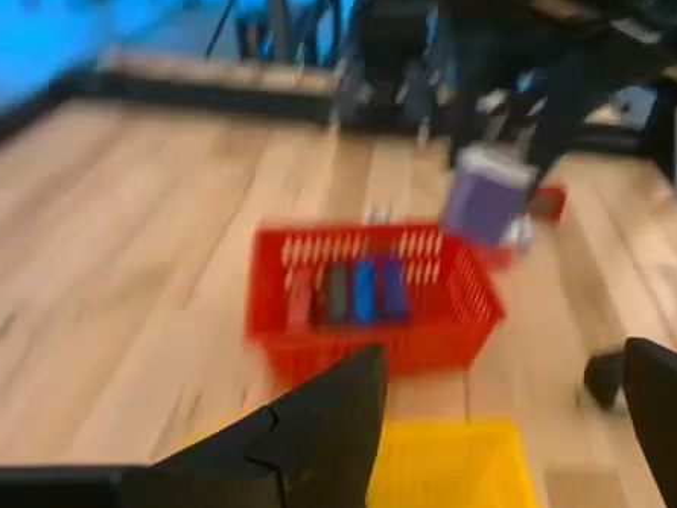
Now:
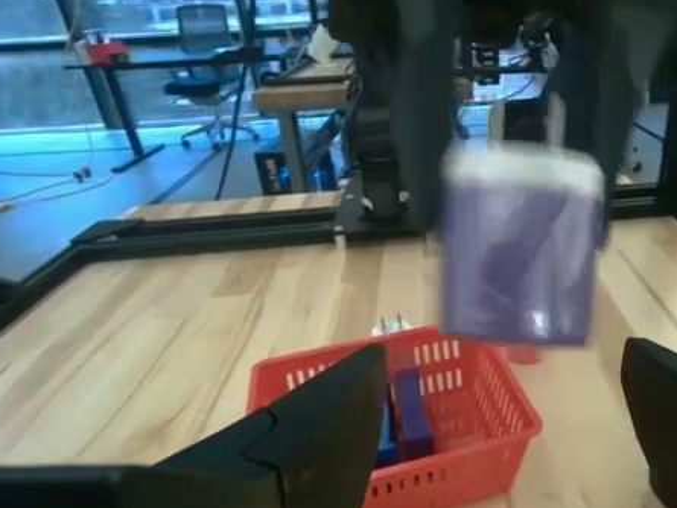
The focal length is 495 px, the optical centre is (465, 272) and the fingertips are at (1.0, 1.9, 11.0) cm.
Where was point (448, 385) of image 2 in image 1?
[425, 273]
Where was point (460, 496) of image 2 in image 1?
[425, 365]
